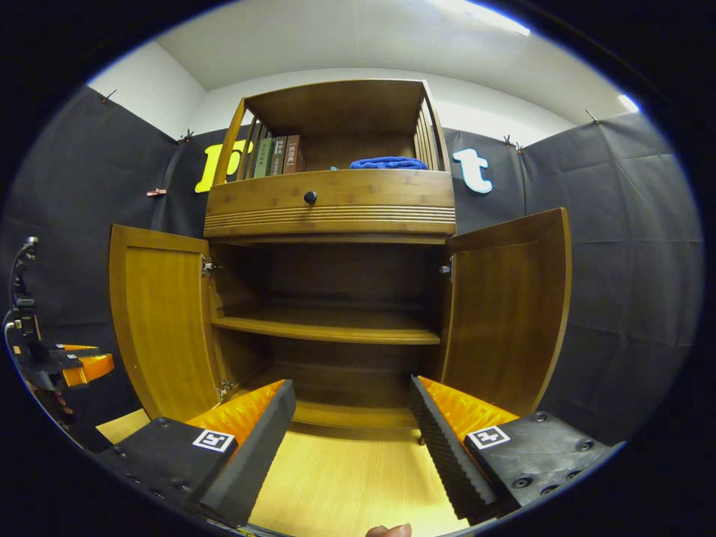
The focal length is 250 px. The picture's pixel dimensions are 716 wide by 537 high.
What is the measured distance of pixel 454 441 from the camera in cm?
6.6

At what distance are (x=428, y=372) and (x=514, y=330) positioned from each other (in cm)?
36.7

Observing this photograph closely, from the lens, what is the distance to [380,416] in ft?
1.774

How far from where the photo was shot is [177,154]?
82.2 centimetres

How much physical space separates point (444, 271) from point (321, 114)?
728mm

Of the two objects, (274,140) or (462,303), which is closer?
(462,303)

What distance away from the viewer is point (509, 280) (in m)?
0.251

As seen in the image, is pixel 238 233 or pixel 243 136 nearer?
pixel 238 233

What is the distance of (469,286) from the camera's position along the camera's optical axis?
0.361m

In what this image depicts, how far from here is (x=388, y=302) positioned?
0.858 metres

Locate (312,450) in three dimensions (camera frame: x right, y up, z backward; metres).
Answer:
(-0.116, -0.547, -0.450)

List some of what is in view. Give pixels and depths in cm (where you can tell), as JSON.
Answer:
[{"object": "blue cloth", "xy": [388, 162], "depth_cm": 53.7}, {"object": "wooden shoe cabinet", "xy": [329, 212], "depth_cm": 45.6}, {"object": "light wooden floor", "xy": [347, 477]}]

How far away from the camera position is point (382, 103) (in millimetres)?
611

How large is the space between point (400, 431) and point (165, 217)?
52.86 inches

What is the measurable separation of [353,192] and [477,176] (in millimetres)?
862

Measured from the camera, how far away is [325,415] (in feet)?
1.772

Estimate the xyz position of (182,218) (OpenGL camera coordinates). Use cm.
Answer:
(-79.8, 26.9, -85.3)

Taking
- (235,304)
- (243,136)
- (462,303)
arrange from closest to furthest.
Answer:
(462,303) → (235,304) → (243,136)
